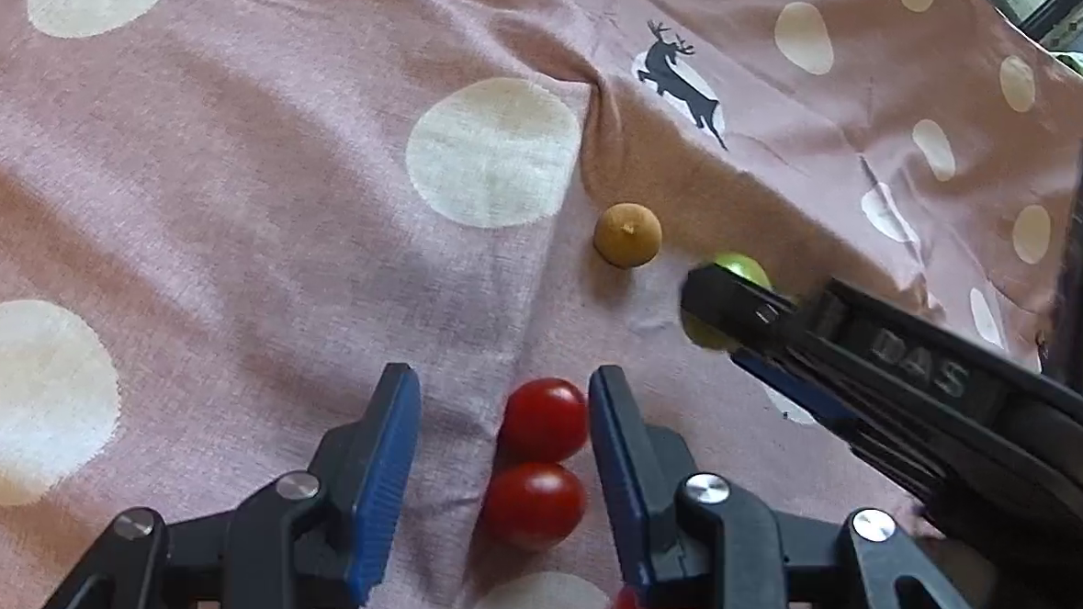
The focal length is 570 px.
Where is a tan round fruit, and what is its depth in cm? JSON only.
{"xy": [626, 238], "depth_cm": 22.2}
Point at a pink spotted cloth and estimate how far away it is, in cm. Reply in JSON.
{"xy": [299, 96], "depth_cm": 19.7}
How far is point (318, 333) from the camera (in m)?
0.156
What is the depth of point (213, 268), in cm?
15.8
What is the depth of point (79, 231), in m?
0.139
